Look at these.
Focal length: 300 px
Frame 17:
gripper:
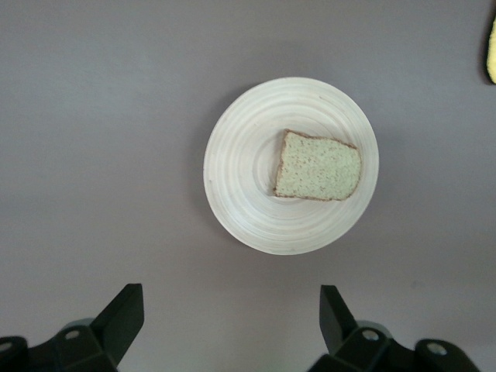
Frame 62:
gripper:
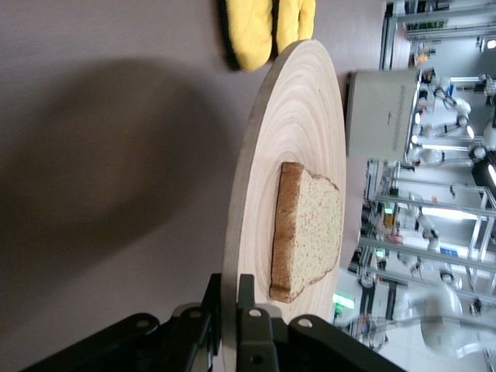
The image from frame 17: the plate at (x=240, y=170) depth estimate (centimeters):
51.9
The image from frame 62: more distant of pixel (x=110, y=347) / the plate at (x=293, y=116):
plate at (x=293, y=116)
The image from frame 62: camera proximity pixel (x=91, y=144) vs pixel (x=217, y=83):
pixel (x=91, y=144)
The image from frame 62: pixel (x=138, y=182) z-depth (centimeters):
22.9
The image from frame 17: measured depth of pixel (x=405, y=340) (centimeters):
68.4
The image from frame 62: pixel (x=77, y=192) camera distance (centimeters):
18.6
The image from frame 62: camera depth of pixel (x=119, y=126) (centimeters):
20.6
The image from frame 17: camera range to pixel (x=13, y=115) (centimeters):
46.2
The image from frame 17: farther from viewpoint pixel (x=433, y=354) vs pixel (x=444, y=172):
pixel (x=444, y=172)
